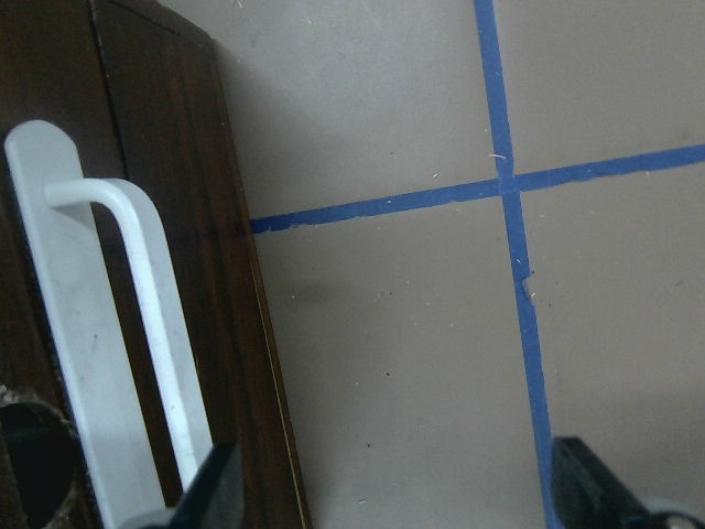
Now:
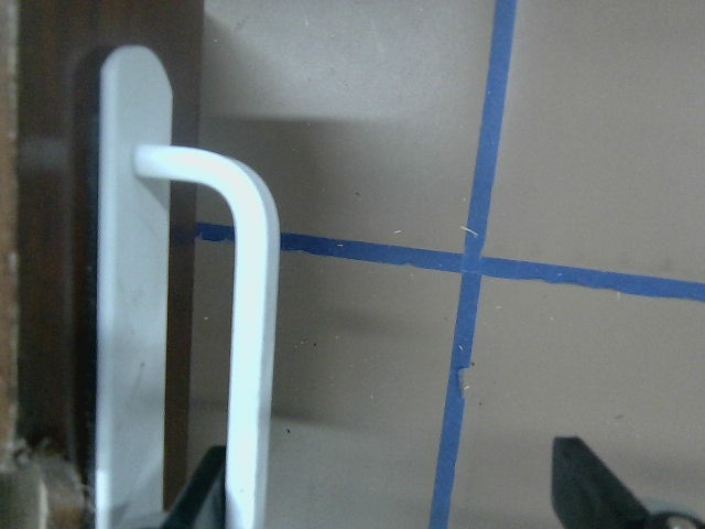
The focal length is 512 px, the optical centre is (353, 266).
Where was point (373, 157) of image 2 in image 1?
[397, 117]
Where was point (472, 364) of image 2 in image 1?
[532, 272]
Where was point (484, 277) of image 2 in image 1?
[521, 193]
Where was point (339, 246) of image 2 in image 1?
[388, 202]
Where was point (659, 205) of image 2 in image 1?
[663, 83]
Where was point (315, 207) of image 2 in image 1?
[359, 176]
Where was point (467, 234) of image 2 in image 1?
[496, 159]
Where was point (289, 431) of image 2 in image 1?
[388, 374]
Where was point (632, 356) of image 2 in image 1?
[676, 224]
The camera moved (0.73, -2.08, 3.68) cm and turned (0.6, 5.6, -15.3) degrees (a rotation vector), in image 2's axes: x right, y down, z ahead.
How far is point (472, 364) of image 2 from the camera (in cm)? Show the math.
In image 1: (532, 272)
Lens distortion: small
Without the rotation = (532, 272) rotated by (-0.6, -5.6, 15.3) degrees = (470, 316)
Shift in y = 316 - 364 = -48 px
Pixels from centre = 316 - 266 = 50 px
Depth = (focal length * move down - pixels from centre * move ahead) / shift = (512 * (-2.08) - 50 * 3.68) / (-48) = (-1064.96 - 184) / (-48) = -1248.96 / (-48) = 26.0 cm
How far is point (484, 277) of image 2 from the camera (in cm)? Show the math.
In image 1: (521, 193)
Lens distortion: small
Without the rotation = (521, 193) rotated by (-0.6, -5.6, 15.3) degrees = (480, 239)
Shift in y = 239 - 277 = -38 px
Pixels from centre = 239 - 266 = -27 px
Depth = (focal length * move down - pixels from centre * move ahead) / shift = (512 * (-2.08) - (-27) * 3.68) / (-38) = (-1064.96 - (-99.36)) / (-38) = -965.6 / (-38) = 25.4 cm
